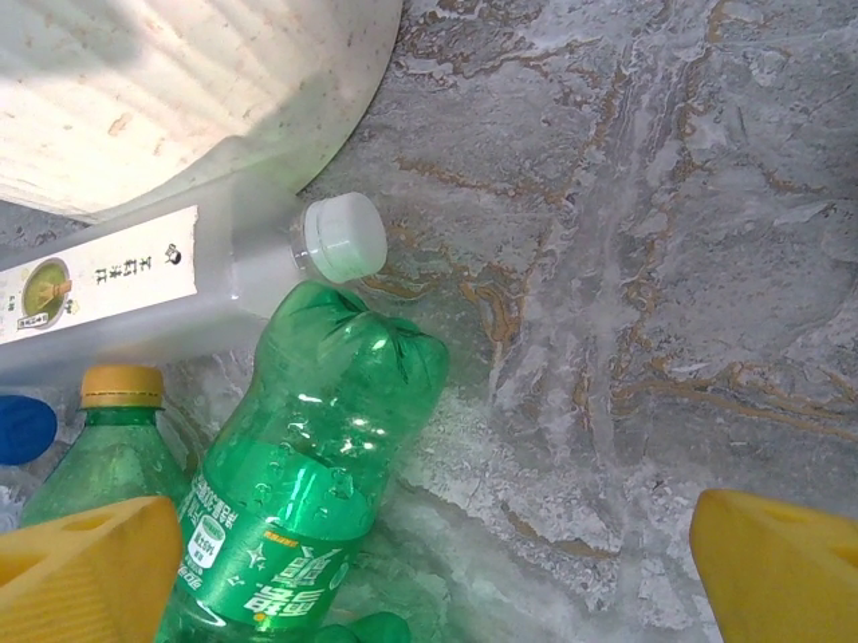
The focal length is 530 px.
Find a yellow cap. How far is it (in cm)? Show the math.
Pixel: (111, 385)
Opposite edges: (121, 364), (122, 406)
Size in pixels = sqrt((122 - 121)^2 + (406 - 364)^2) = 42 px
Real size ≈ 1.7 cm
Distance = focal length * real size / size in pixels = 530 * 1.7 / 42 = 21.5 cm
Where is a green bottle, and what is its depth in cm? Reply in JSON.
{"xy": [278, 509], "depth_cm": 15.1}
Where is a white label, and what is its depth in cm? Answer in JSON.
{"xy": [136, 268], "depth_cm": 19.1}
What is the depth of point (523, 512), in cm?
17.8
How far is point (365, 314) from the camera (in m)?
0.155
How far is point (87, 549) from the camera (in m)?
0.071
